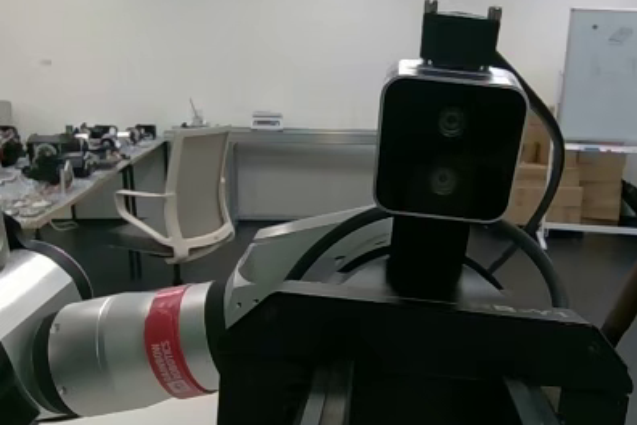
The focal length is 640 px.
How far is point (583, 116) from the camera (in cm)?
439.4
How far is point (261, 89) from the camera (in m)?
4.590
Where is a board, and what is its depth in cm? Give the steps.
Location: (631, 78)
Edges: (626, 144), (629, 11)
Size in pixels = √((629 − 626)² + (144 − 11)²) = 133 px
Real size ≈ 87.8 cm
Distance from the camera = focal length × real size ÷ size in pixels = 640 × 87.8 ÷ 133 = 422.5 cm
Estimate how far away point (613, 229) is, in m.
4.764
